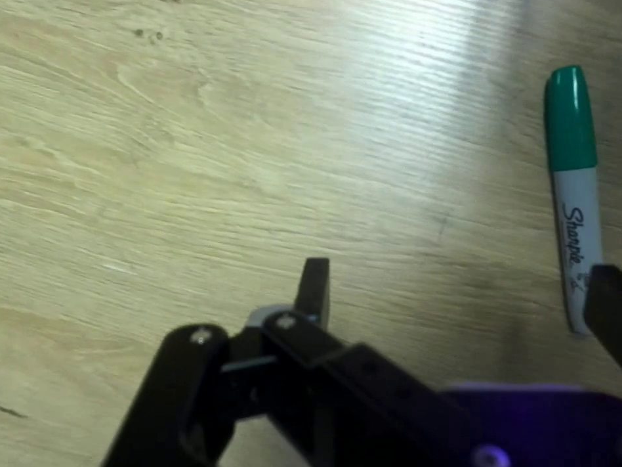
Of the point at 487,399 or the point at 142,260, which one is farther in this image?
the point at 142,260

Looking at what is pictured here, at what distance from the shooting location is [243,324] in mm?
280

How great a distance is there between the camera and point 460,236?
0.833 feet

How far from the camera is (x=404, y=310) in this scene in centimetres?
26.3

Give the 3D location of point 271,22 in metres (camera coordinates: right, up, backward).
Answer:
(-0.020, 0.114, -0.263)

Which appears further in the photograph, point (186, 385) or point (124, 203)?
point (124, 203)

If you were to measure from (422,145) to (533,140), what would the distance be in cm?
5.8

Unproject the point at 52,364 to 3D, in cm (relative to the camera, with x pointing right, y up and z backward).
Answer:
(-15.4, -7.9, -30.7)

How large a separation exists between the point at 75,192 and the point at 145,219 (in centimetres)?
4.5

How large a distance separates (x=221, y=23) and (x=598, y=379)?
0.282 meters

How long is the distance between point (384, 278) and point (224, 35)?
159 millimetres

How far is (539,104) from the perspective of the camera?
241 millimetres

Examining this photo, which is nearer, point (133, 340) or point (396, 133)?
point (396, 133)

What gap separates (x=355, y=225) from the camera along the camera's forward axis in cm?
26.3

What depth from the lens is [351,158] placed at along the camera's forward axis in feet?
0.855

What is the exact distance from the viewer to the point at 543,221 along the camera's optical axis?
0.246 metres

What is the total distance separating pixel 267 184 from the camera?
0.886ft

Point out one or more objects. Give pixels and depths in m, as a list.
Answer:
- pale grey barrel [580, 220]: 0.225 m
- glossy green cap [573, 121]: 0.224 m
